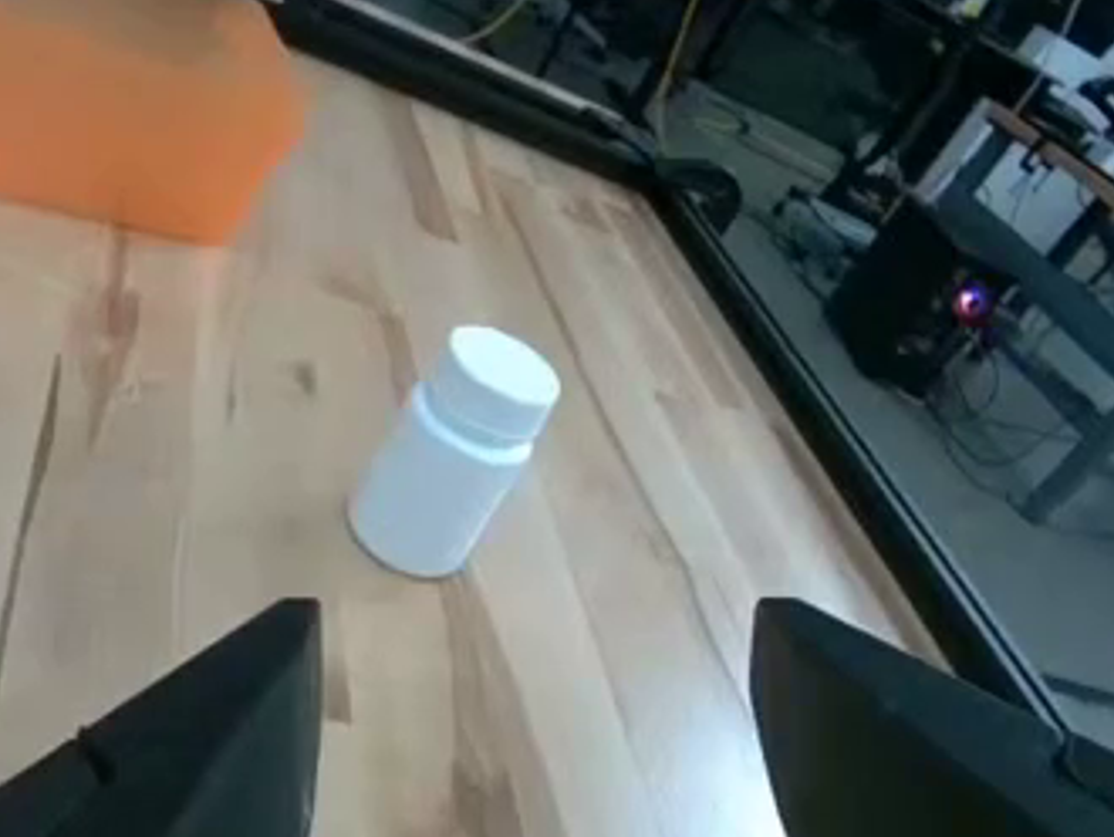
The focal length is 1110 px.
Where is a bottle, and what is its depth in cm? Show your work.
Location: (454, 453)
Opposite edges: (391, 564), (518, 341)
Span in the image = sqrt((518 - 391)^2 + (564 - 341)^2) = 257 px
True span: about 7.7 cm
Distance from the camera = focal length * true span / span in the image = 1110 * 7.7 / 257 = 33.3 cm
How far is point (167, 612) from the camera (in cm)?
28.1
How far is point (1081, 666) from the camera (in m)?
2.467
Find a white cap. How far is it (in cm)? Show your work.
Location: (491, 379)
Opposite edges: (441, 359), (545, 415)
Span in the image = sqrt((545 - 441)^2 + (415 - 359)^2) = 118 px
True span: about 3.3 cm
Distance from the camera = focal length * true span / span in the image = 1110 * 3.3 / 118 = 31.0 cm
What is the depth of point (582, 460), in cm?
44.3
